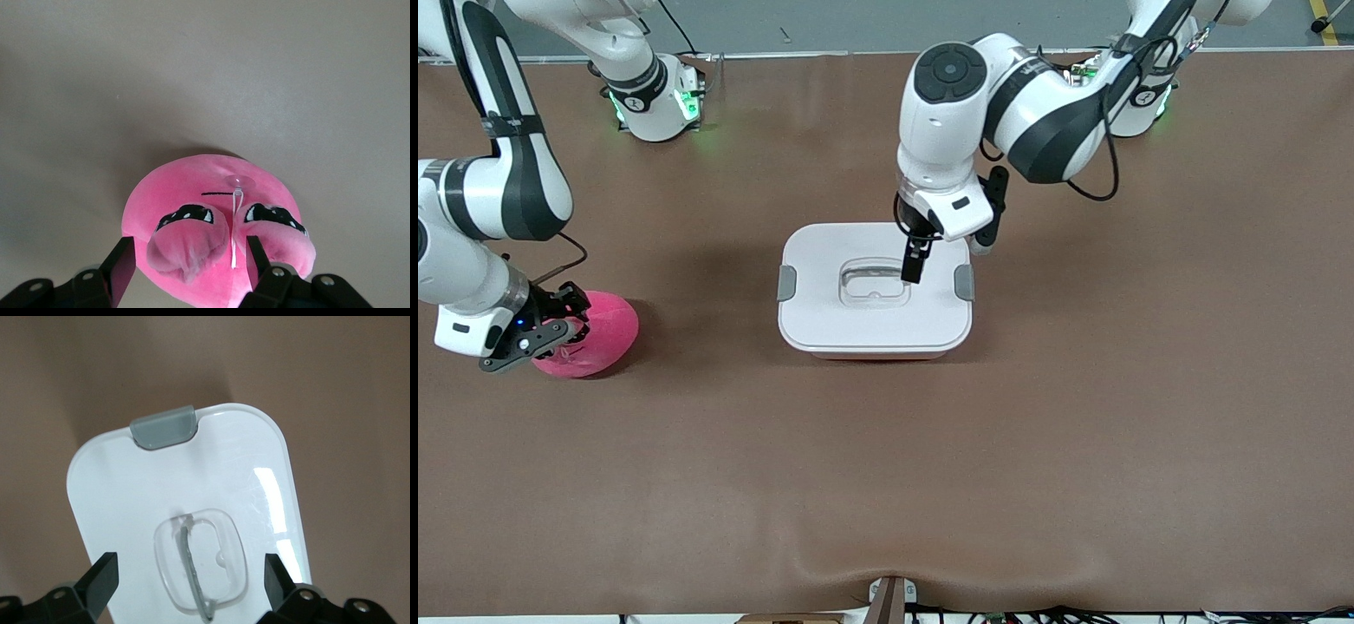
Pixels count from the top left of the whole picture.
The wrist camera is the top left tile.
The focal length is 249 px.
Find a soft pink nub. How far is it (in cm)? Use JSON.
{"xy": [187, 247], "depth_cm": 14.1}
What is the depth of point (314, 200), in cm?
32.9
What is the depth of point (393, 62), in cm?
29.1
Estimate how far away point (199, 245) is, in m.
0.142
